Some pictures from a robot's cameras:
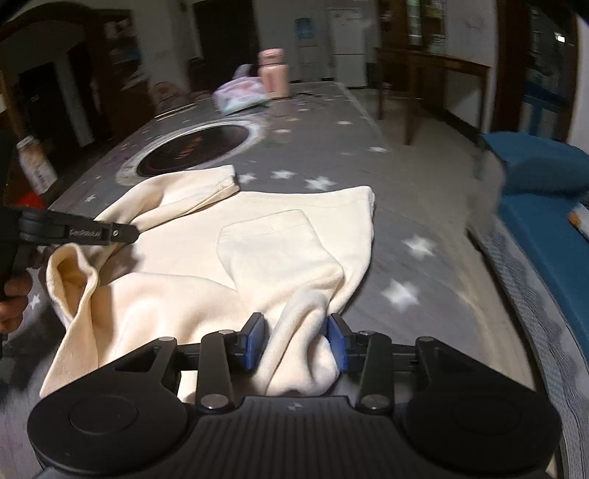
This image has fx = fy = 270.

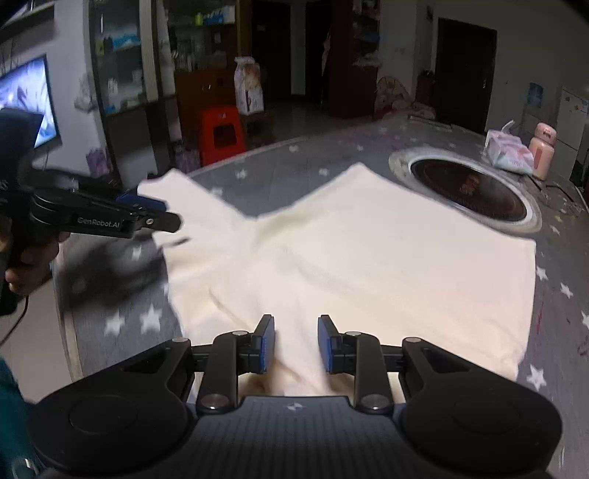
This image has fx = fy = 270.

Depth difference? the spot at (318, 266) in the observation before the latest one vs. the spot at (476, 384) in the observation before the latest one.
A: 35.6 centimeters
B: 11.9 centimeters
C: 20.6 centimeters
B

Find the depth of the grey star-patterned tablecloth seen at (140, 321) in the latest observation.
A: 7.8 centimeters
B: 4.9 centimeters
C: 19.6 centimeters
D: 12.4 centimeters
C

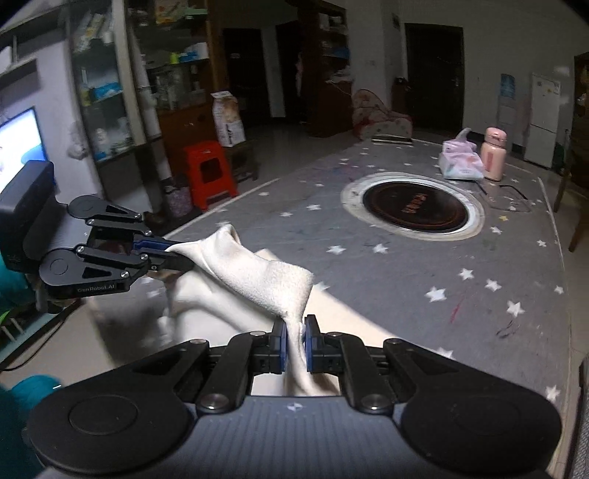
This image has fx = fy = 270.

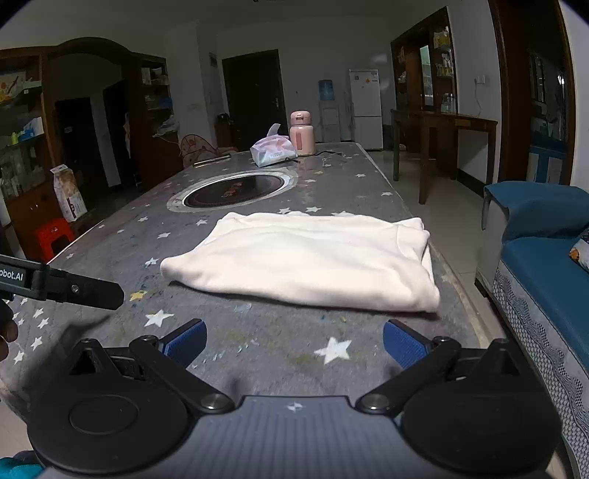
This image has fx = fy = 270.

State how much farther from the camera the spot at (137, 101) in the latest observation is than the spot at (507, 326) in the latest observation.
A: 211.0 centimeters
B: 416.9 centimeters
A

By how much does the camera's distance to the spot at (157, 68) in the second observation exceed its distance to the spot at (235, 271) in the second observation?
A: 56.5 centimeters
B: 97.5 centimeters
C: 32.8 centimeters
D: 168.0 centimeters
B

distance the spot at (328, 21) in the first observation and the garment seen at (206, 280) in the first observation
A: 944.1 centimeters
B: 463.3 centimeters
B

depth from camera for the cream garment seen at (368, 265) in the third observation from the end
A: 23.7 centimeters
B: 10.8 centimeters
A

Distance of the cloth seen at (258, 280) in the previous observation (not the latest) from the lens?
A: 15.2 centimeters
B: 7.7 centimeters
A

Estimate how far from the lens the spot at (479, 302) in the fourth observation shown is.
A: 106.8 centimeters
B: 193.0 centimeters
A

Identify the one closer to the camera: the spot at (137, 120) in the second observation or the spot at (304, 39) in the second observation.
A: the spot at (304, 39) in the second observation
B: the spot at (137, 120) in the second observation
B

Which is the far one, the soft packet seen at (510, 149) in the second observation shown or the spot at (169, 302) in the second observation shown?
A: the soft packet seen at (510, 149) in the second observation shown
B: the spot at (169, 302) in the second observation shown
A

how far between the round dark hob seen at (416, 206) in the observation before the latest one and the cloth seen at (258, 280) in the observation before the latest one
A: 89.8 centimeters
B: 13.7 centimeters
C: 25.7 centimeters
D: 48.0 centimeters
D

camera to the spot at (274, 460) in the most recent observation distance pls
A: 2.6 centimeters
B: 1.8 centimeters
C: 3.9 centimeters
C

